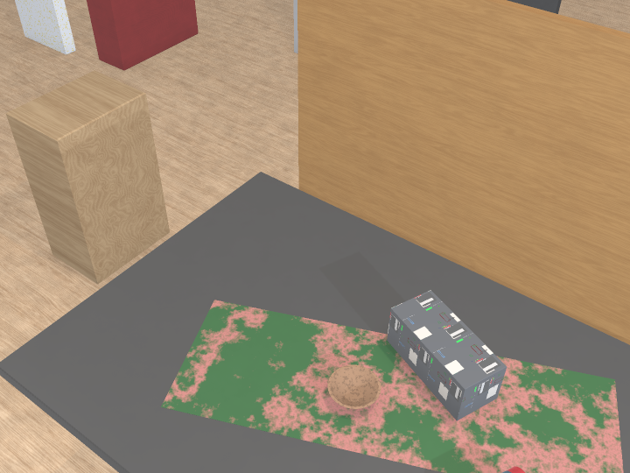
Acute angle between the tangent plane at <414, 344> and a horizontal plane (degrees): 90
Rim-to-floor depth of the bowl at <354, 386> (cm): 2
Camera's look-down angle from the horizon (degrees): 42
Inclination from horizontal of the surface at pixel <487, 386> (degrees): 90
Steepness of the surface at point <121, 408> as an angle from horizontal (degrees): 0
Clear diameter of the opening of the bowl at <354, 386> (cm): 7
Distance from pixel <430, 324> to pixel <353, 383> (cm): 15
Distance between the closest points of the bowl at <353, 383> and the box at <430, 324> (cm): 7
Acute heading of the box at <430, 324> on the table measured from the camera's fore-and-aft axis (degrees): 31
